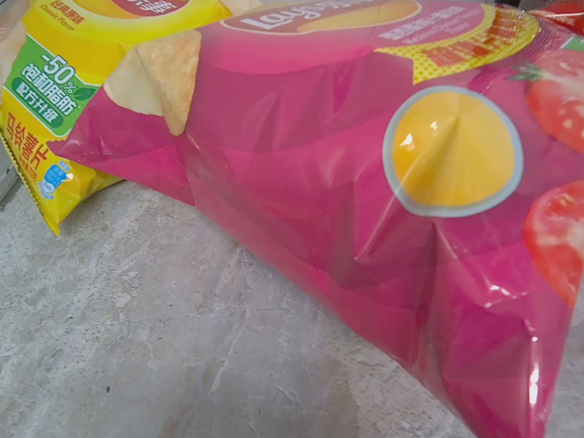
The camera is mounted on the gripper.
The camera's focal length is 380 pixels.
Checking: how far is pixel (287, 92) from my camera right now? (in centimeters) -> 12.9
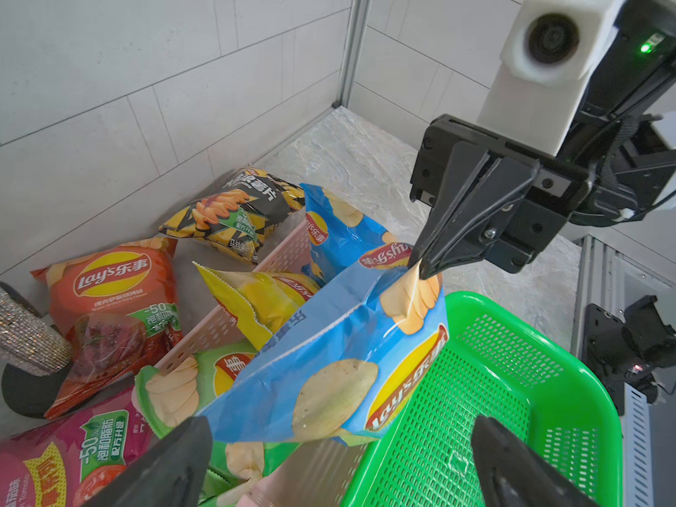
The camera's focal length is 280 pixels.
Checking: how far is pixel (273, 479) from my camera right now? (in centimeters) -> 33.2
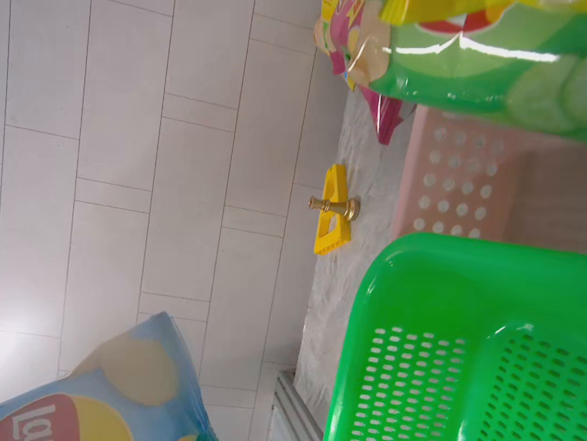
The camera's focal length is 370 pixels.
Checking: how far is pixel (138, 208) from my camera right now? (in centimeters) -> 64.8
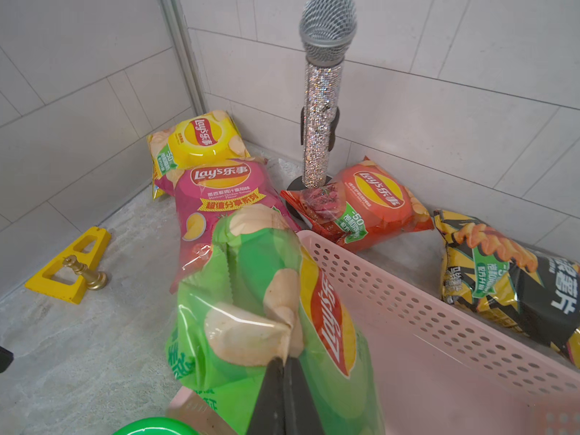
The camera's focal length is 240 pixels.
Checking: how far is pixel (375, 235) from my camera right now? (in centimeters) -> 35.4
